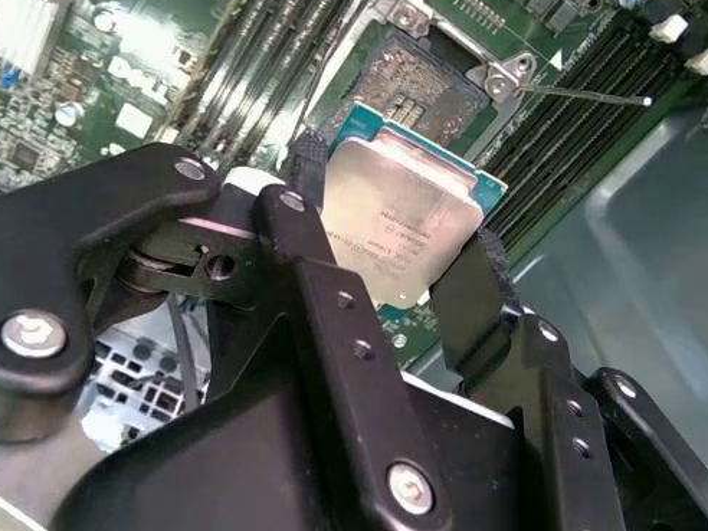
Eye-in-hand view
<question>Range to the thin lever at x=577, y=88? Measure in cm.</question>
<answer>23.3 centimetres</answer>
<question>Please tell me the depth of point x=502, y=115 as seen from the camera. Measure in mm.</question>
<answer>239 millimetres</answer>
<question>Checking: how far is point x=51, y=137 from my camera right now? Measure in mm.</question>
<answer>254 millimetres</answer>
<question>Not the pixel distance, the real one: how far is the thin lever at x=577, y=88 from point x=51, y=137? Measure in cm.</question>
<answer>23.0 centimetres</answer>
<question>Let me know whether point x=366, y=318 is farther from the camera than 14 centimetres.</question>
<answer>no</answer>
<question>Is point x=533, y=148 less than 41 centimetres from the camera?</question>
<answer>yes</answer>
